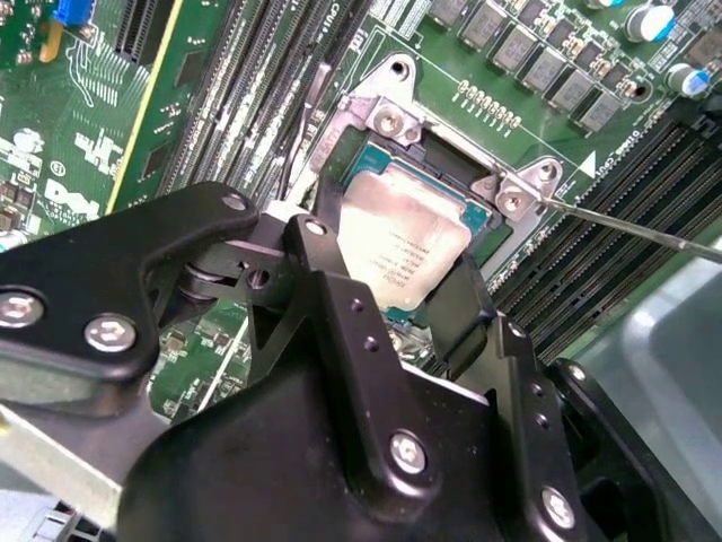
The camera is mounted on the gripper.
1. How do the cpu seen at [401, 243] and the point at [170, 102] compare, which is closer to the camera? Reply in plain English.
The point at [170, 102] is closest.
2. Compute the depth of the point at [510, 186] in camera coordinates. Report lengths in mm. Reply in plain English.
Maybe 139 mm.
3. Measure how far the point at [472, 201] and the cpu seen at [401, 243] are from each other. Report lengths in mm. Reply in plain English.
Straight line: 26 mm.
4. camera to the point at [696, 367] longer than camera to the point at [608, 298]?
Nope
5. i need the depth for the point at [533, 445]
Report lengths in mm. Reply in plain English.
It's roughly 77 mm from the lens.
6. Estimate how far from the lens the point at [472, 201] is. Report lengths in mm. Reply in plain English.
The point at [472, 201] sits about 143 mm away.
